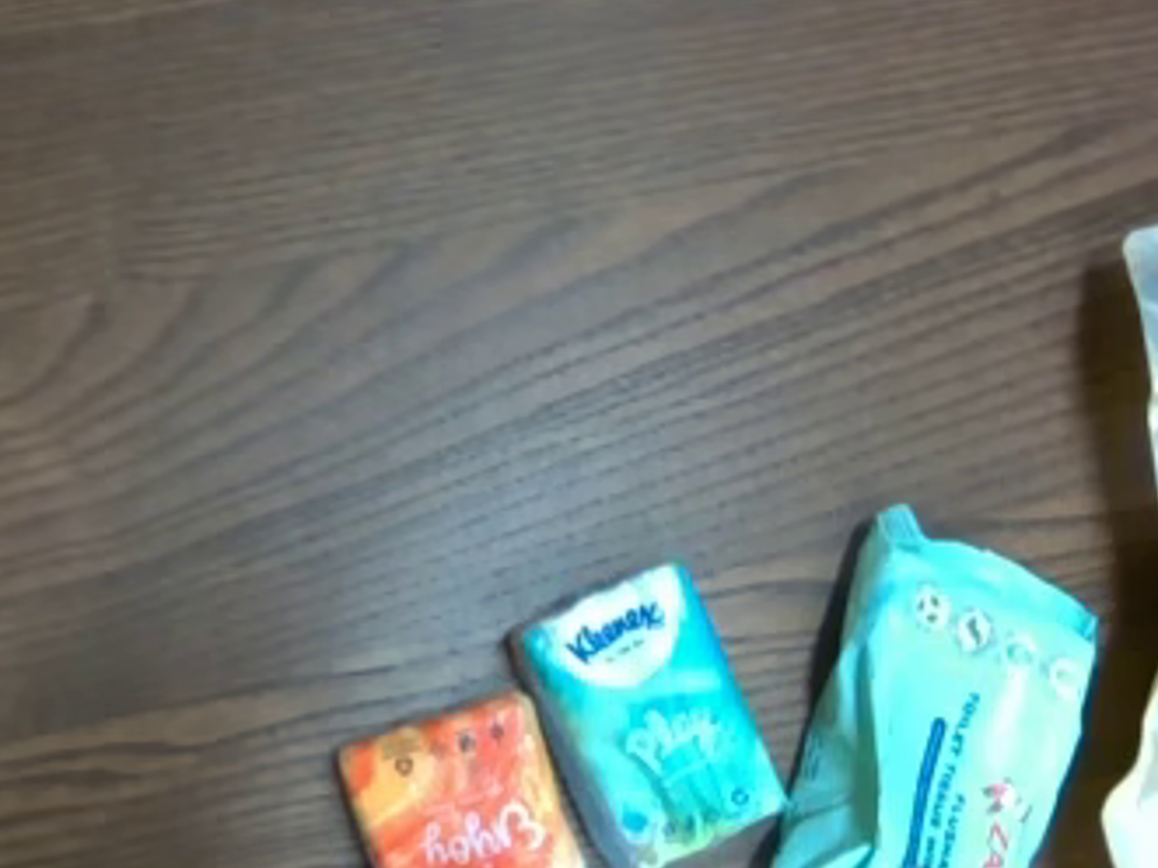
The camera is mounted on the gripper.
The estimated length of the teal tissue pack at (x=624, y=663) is 2.9 inches.
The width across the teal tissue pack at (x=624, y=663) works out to 2.0 inches.
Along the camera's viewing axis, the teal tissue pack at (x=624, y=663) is 11.9 inches out.
